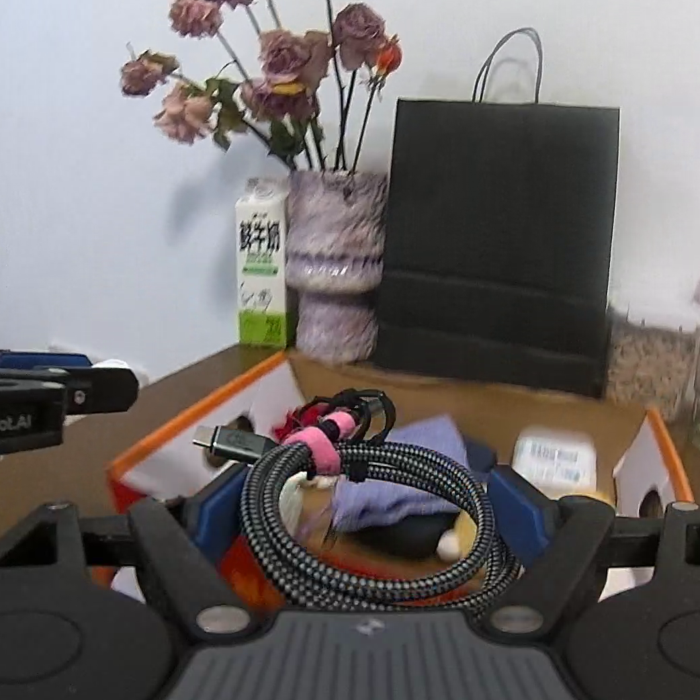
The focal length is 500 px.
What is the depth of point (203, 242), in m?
0.818
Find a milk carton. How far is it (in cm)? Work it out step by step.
Position in the image: (265, 304)
Endpoints: (263, 178), (267, 345)
Apparent size = sqrt((267 - 263)^2 + (345 - 178)^2) = 167 px
Physical size: about 23.3 cm
Distance from the camera = focal length * physical size / apparent size = 500 * 23.3 / 167 = 69.8 cm
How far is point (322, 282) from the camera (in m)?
0.591
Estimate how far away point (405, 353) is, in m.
0.581
